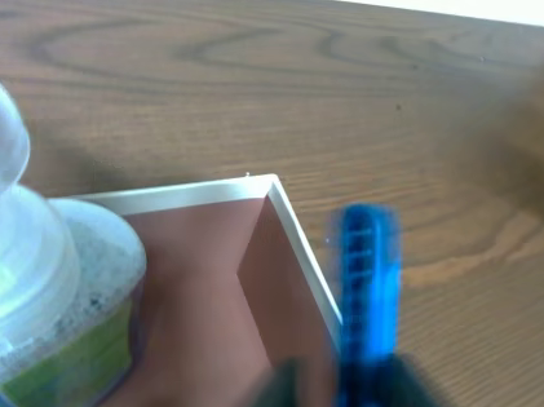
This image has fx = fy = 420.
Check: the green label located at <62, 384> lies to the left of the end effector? Yes.
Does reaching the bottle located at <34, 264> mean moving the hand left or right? Should be left.
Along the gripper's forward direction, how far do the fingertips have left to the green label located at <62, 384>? Close to 0.025 meters.
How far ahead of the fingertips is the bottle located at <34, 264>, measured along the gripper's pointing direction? Roughly 0.008 meters ahead of the tips.
